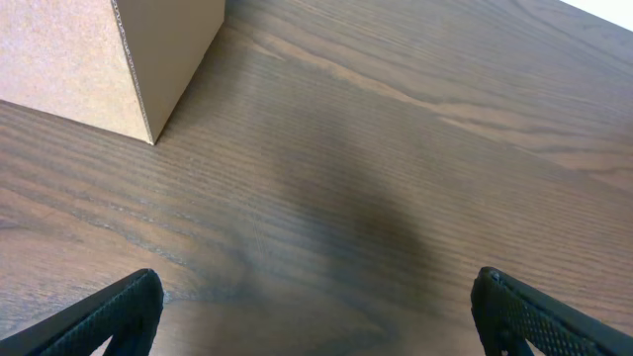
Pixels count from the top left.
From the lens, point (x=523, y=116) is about 12.3 inches away.
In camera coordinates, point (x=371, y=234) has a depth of 8.1 inches.
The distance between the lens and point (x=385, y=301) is 7.3 inches.
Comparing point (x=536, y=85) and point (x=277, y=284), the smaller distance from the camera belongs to point (x=277, y=284).
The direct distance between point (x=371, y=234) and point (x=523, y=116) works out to 8.8 inches.
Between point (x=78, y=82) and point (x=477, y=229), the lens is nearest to point (x=78, y=82).
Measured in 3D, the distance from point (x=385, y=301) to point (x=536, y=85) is 12.2 inches.
